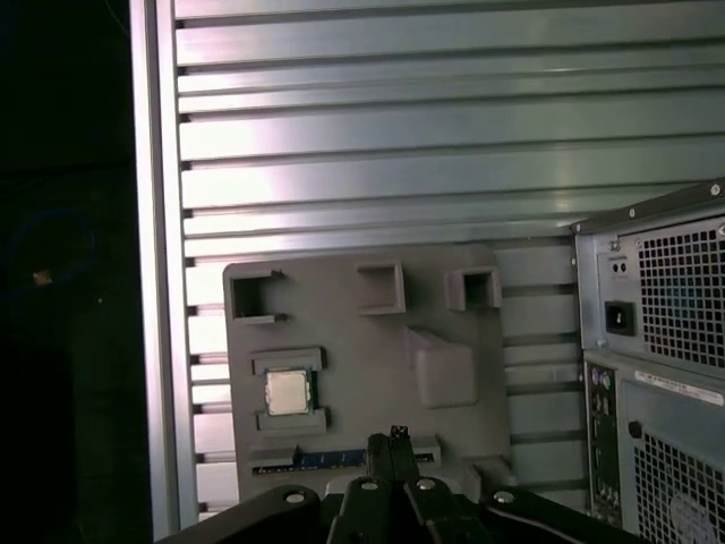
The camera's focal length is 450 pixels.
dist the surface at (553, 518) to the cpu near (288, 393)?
26.8 cm
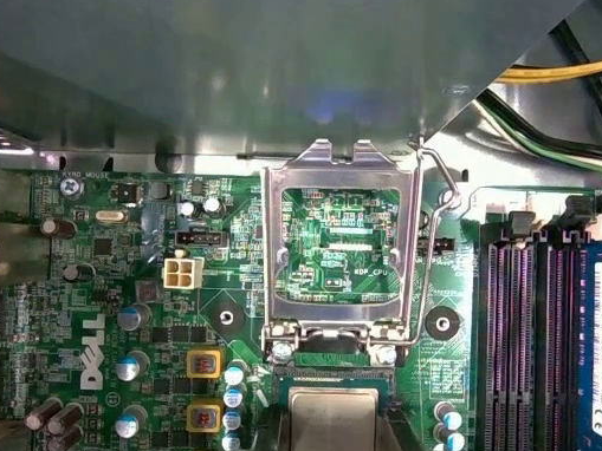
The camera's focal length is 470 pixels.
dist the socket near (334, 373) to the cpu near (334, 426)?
1.7 cm
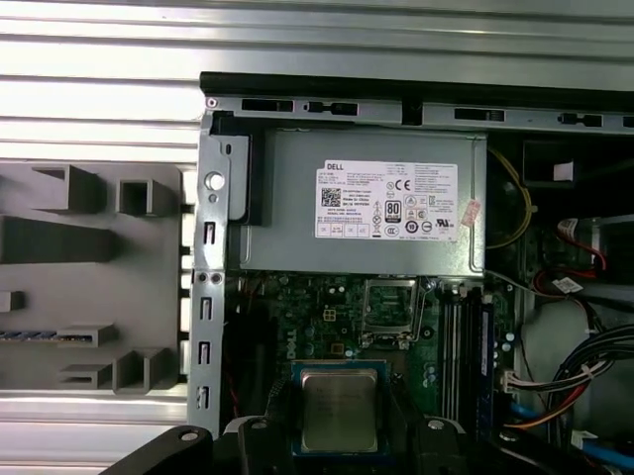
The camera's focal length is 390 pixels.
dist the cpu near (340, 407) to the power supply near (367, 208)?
10.5 cm
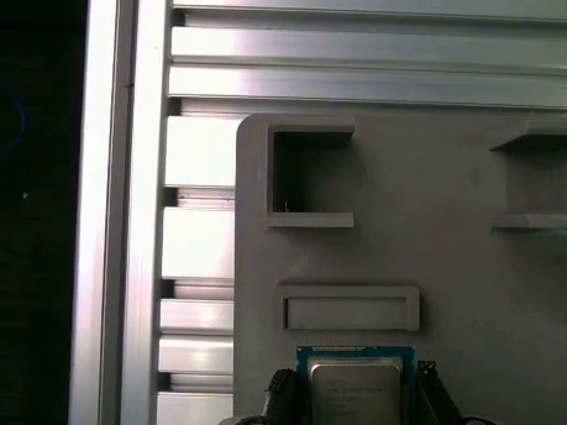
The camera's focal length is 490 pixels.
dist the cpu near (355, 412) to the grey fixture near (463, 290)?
8.0 cm
